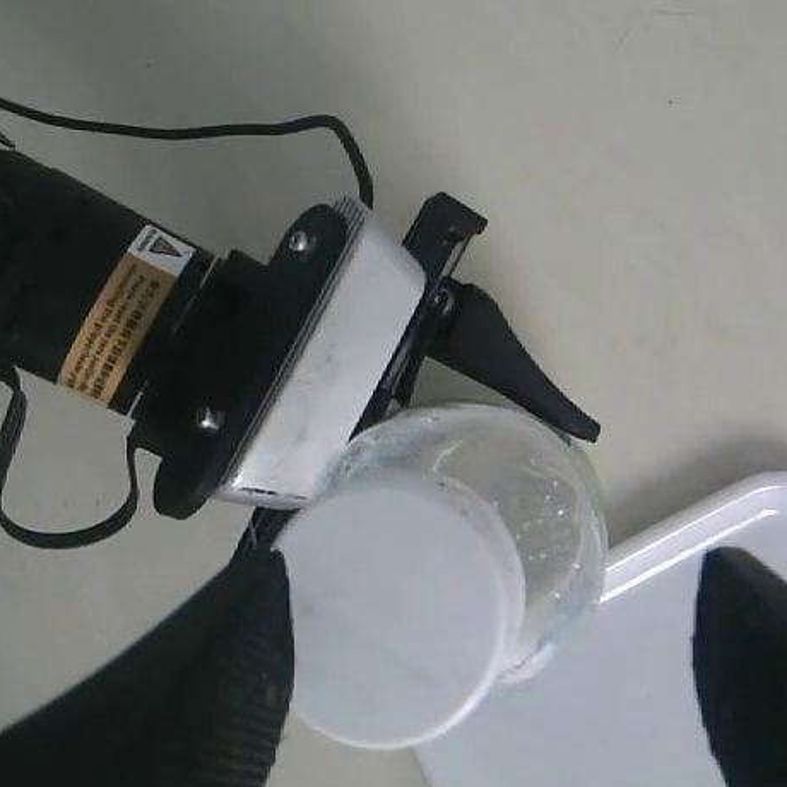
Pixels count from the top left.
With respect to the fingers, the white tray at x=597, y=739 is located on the right.
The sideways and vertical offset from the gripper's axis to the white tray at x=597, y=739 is 2 in right and 7 in down.
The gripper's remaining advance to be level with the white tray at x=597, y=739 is 6 in.
